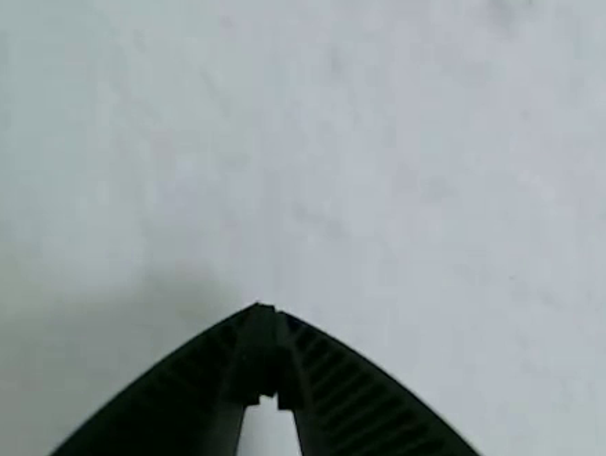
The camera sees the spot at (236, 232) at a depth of 0.150 metres.
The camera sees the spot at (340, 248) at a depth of 0.148 metres.
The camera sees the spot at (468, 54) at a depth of 0.155 metres.
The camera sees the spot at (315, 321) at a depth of 0.146 metres.
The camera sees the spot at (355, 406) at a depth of 0.100 metres.
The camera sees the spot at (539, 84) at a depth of 0.154 metres.
